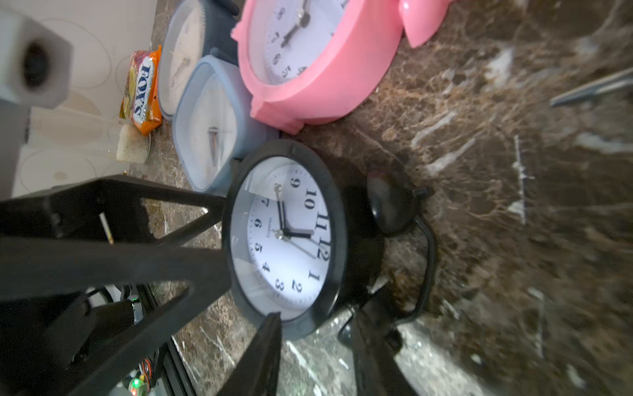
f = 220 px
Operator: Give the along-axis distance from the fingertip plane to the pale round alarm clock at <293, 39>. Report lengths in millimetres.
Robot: 110 millimeters ahead.
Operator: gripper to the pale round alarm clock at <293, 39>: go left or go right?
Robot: For the pale round alarm clock at <293, 39>, it's left.
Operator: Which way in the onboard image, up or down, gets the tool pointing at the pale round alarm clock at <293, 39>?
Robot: Camera frame says up.
